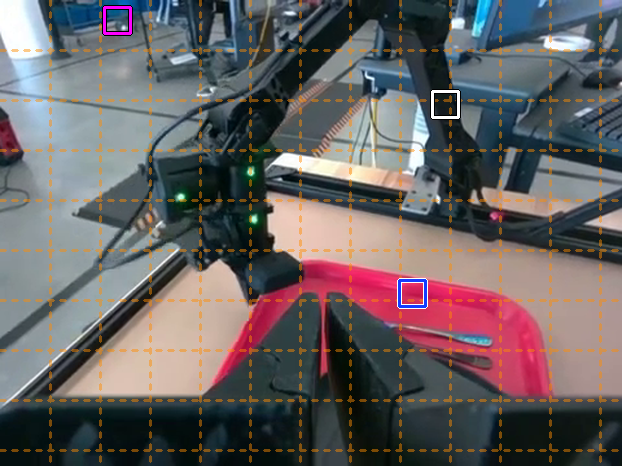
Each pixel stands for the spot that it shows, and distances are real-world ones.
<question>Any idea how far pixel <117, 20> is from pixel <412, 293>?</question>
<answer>268.3 inches</answer>
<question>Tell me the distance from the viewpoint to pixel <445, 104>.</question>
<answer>23.5 inches</answer>
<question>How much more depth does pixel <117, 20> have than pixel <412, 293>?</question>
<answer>206.4 inches</answer>
